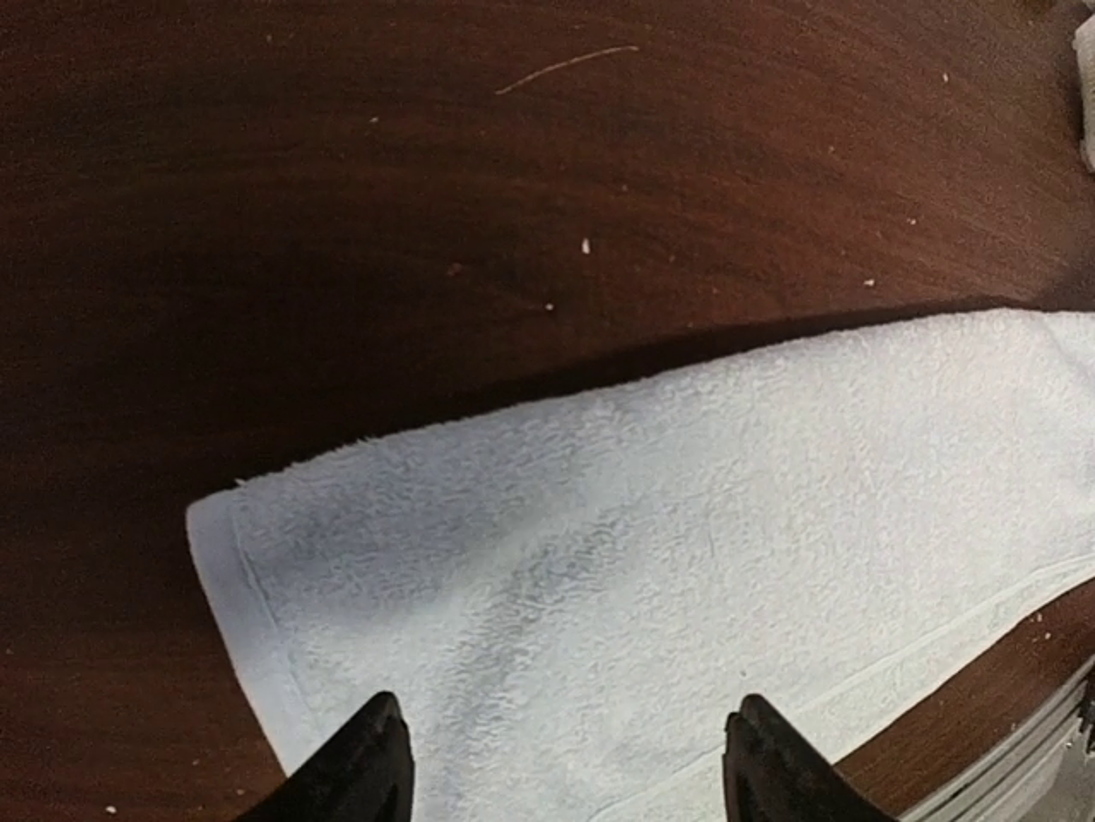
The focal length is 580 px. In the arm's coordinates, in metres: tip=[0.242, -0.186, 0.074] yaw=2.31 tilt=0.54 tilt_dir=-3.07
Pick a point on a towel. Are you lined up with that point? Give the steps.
Towel: at (808, 523)
Spot straight below the gripper: (489, 619)
Gap right in the picture ~ 0.113 m
Gap up in the picture ~ 0.020 m
Picture right, in the arm's axes = (cos(yaw), sin(yaw)) = (cos(2.31), sin(2.31)) = (-0.674, 0.739)
Picture up, in the arm's axes = (-sin(yaw), cos(yaw)) = (-0.739, -0.674)
Move = gap right * picture right + gap up * picture up = 0.113 * (-0.674, 0.739) + 0.020 * (-0.739, -0.674) = (-0.091, 0.070) m
Target = tip + move = (0.242, -0.186) + (-0.091, 0.070) = (0.151, -0.116) m
Distance to move = sqrt((-0.091)**2 + 0.070**2) = 0.115 m
Lined up (within 0.02 m)? 0.115 >= 0.02, so no
